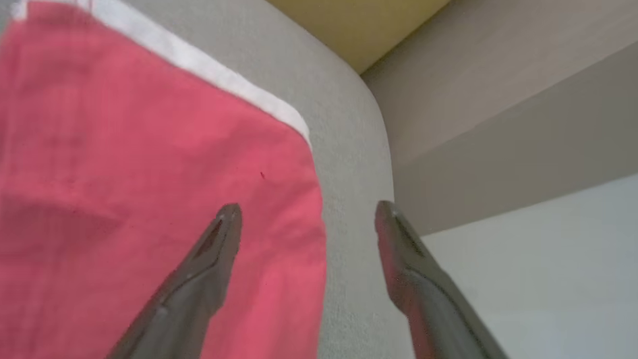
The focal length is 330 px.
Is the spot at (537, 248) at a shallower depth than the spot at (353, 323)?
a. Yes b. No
b.
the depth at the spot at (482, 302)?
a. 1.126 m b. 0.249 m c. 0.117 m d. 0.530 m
d.
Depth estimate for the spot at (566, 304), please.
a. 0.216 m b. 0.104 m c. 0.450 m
c.
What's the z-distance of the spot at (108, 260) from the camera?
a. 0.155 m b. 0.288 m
a.
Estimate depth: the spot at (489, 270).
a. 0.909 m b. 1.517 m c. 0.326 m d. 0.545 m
d.
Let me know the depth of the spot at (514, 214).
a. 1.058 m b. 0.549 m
b.
